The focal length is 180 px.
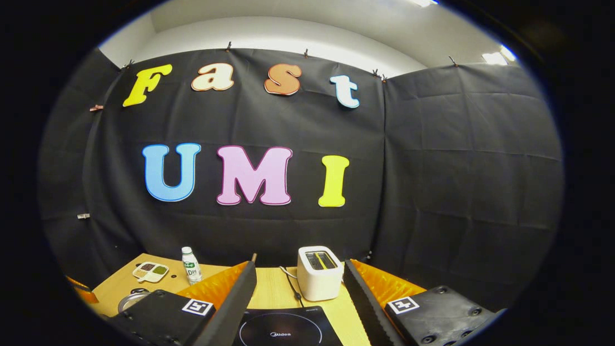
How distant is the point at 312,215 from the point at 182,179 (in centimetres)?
72.3

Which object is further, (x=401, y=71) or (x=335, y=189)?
(x=401, y=71)

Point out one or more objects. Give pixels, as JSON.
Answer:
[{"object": "cooktop", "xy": [284, 335]}]

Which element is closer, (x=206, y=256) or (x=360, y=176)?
(x=206, y=256)

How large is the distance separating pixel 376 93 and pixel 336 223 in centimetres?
110.3

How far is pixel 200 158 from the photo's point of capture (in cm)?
77.6

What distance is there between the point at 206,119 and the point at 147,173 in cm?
45.0

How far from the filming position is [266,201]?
874 millimetres

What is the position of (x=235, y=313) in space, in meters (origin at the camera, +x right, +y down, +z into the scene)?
(-0.042, 0.095, 0.067)

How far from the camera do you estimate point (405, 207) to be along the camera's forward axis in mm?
936

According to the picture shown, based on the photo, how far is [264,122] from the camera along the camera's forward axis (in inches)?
34.83

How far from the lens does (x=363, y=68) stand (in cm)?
116.4

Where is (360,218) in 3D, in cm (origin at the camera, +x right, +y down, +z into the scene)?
(33.6, 31.7, 104.8)

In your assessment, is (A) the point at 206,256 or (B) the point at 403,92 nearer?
(A) the point at 206,256

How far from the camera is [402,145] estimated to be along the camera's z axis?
101.3 centimetres

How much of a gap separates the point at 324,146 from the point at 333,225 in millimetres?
516

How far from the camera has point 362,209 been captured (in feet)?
3.453

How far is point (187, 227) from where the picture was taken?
73.1 centimetres
